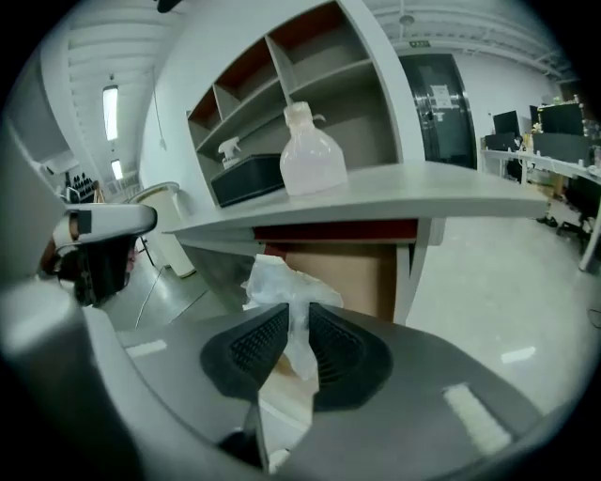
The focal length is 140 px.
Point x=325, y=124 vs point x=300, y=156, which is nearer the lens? point x=300, y=156
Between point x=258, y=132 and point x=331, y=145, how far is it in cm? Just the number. 57.7
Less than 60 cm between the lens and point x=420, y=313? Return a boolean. true
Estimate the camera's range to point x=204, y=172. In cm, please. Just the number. 66.0
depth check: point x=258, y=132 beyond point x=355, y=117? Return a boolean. true
